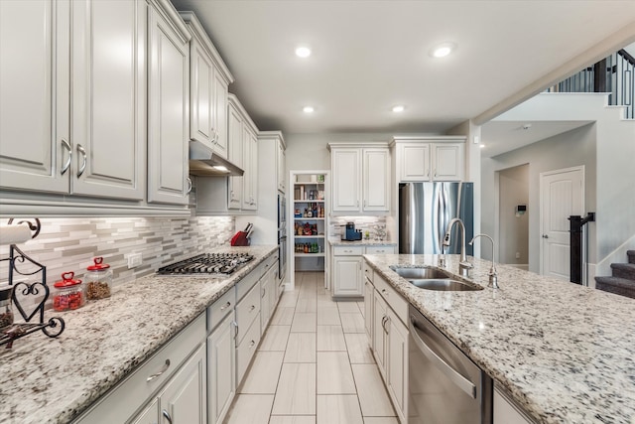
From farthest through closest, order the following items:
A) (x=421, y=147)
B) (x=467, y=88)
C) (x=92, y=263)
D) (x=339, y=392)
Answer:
(x=421, y=147) → (x=467, y=88) → (x=339, y=392) → (x=92, y=263)

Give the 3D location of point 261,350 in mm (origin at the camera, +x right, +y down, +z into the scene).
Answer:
(-559, 1376, 2479)

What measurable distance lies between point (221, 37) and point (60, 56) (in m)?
1.57

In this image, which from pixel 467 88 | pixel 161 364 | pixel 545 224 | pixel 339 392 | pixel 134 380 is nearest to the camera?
pixel 134 380

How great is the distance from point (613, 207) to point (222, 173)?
5.79 meters

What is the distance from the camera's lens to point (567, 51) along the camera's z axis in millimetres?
2295

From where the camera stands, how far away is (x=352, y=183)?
421 centimetres

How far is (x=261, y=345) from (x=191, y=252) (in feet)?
3.88

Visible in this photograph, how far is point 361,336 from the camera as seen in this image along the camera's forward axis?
2773 mm

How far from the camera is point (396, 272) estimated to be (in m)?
2.01

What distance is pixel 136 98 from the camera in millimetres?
1183

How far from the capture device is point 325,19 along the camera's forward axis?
6.19ft

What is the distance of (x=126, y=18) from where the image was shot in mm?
1114

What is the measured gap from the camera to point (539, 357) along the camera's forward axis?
732 mm

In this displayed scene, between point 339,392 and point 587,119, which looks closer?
point 339,392

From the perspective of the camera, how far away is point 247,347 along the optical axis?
2.01m

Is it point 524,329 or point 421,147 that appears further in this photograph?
point 421,147

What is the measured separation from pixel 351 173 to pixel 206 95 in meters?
2.71

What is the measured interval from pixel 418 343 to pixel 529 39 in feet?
8.68

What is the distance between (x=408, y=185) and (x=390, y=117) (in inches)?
43.0

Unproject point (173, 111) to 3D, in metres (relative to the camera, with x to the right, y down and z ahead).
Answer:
(-0.86, -0.60, 1.48)

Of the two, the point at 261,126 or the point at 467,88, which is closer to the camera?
the point at 467,88

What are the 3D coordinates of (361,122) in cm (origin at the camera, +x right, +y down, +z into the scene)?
(73, -147, 409)
